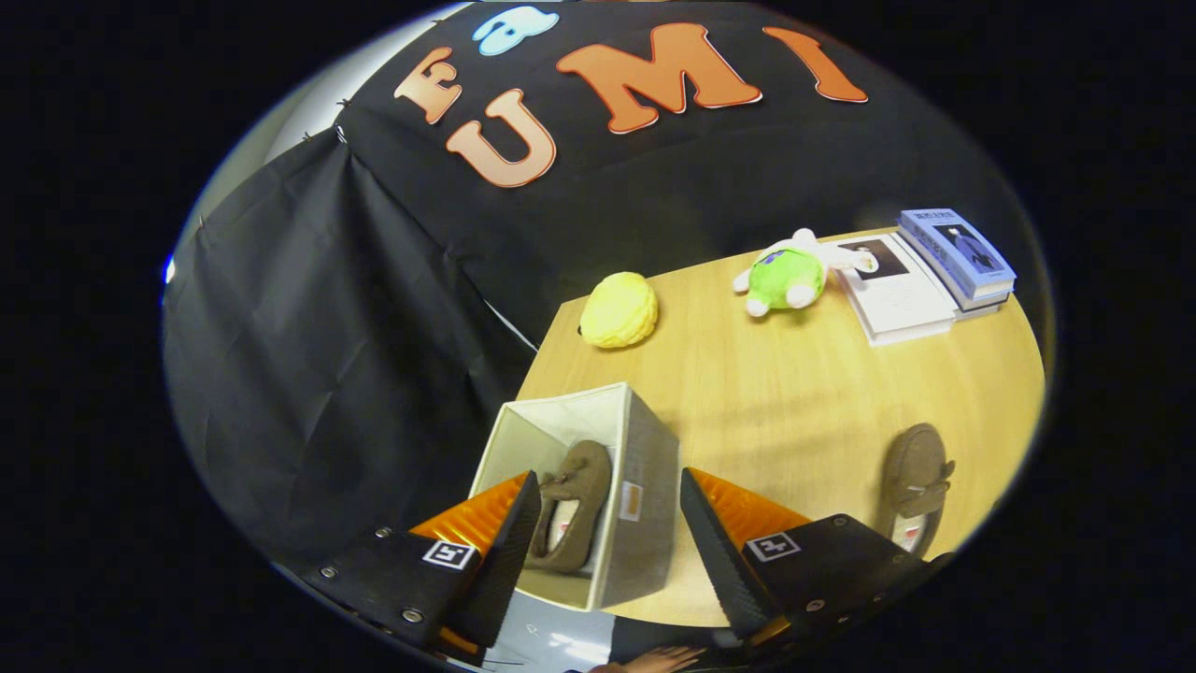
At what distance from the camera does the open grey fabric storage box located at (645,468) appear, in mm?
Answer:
274 millimeters
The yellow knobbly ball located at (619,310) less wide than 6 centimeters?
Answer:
No
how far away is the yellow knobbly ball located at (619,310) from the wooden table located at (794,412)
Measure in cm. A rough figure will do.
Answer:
35 centimeters
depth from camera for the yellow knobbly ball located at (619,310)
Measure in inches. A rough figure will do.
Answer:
21 inches
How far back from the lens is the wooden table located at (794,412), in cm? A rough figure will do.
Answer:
34 centimeters
